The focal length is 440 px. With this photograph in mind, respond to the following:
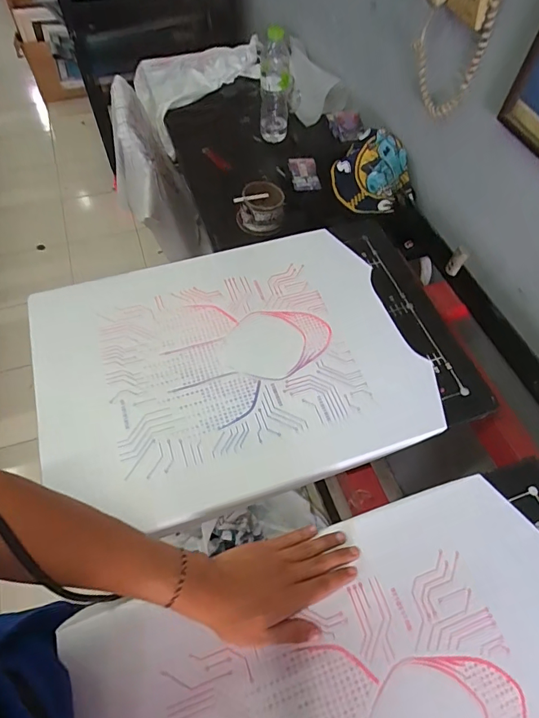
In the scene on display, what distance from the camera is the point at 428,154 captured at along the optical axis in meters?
0.892

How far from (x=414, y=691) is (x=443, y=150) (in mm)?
875

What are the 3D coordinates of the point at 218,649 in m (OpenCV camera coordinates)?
(-0.051, 0.292, 0.444)

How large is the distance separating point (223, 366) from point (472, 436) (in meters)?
0.440

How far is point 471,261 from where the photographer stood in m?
0.865

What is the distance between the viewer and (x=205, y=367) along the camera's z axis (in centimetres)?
63.0

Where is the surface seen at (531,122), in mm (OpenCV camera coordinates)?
(386, -349, 651)

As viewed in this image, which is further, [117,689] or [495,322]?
[495,322]

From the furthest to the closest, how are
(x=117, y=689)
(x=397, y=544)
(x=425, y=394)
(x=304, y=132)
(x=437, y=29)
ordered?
(x=304, y=132) → (x=437, y=29) → (x=425, y=394) → (x=397, y=544) → (x=117, y=689)

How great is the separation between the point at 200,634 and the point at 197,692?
0.047 metres

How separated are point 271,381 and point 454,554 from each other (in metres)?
0.306

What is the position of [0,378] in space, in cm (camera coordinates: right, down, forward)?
(-105.8, 7.6, 173.6)

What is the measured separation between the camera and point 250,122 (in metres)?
1.175

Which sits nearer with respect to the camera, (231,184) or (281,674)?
(281,674)

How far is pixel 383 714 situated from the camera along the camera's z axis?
16.60 inches

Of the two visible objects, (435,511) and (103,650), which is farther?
(435,511)

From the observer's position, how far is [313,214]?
0.973 meters

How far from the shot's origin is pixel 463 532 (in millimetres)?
518

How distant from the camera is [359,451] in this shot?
56.6 centimetres

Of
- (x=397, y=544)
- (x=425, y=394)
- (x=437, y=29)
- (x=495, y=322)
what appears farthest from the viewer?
(x=437, y=29)

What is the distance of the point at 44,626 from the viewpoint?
1.495 ft

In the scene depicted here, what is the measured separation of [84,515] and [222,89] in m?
1.281

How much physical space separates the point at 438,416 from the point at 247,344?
0.284 metres
